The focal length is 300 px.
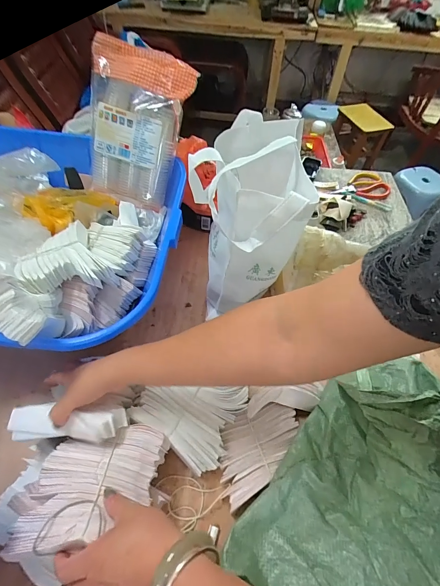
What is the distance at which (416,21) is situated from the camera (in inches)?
75.76

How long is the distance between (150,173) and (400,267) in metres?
0.566

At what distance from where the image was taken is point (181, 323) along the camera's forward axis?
2.075 ft

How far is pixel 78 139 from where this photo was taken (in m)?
0.690

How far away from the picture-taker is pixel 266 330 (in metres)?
0.311

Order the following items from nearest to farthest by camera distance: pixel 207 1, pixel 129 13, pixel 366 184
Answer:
pixel 366 184
pixel 207 1
pixel 129 13

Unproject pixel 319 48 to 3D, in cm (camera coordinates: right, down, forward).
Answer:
(74.1, -183.2, 225.2)

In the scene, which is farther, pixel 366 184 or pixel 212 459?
pixel 366 184

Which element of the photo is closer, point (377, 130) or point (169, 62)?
point (169, 62)

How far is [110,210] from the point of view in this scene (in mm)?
637

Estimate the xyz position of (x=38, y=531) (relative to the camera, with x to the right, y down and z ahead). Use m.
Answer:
(-0.199, 0.261, 0.329)

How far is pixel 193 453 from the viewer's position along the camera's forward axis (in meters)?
0.439

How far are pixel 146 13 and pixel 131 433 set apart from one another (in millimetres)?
2532

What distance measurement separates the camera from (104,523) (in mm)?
342

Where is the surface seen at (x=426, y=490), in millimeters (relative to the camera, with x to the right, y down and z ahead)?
(260, 248, 378)

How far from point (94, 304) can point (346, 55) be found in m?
2.636

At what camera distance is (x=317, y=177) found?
0.839m

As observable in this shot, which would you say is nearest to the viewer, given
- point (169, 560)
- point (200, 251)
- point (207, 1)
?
point (169, 560)

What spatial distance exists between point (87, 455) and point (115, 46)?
71.7cm

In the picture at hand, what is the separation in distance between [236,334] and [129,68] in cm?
57.2

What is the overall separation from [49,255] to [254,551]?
0.519 metres

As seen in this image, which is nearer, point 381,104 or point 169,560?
point 169,560

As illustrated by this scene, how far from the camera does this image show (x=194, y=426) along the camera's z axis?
1.459 ft
